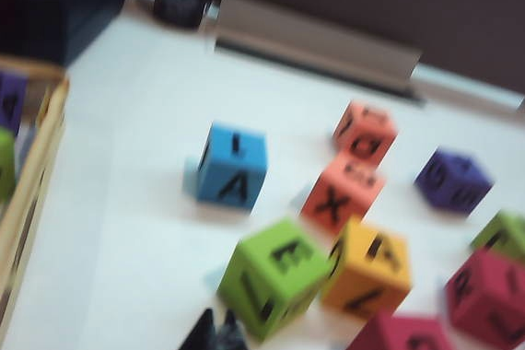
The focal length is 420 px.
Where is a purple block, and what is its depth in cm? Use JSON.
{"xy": [451, 180], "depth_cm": 45.4}
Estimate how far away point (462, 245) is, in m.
0.439
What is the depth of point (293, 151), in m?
0.475
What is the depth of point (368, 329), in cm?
26.9
